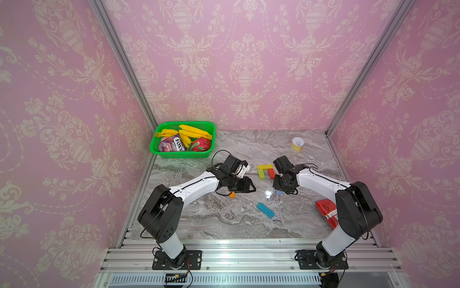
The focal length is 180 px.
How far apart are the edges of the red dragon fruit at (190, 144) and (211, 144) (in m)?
0.126
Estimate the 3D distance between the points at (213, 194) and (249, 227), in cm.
24.8
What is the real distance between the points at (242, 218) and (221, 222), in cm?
10.4
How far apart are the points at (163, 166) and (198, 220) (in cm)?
40.3
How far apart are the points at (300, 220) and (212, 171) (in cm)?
52.4
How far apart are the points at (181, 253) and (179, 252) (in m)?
0.027
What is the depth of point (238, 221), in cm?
85.8
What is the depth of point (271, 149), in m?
1.139
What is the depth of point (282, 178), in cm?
79.2
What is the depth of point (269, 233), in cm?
82.3
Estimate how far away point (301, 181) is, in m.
0.648
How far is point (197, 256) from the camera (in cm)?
76.0
